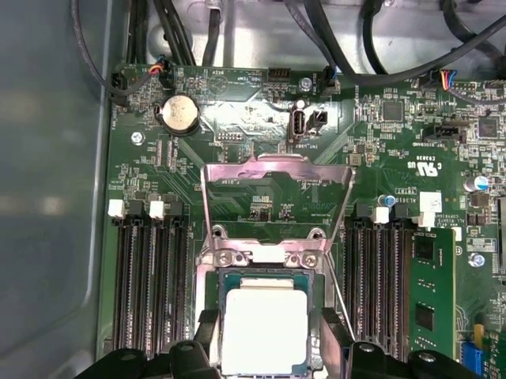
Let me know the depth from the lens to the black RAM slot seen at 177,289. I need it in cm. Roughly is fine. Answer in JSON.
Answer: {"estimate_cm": 17}
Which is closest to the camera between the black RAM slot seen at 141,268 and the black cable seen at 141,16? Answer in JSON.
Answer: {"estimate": "black RAM slot"}
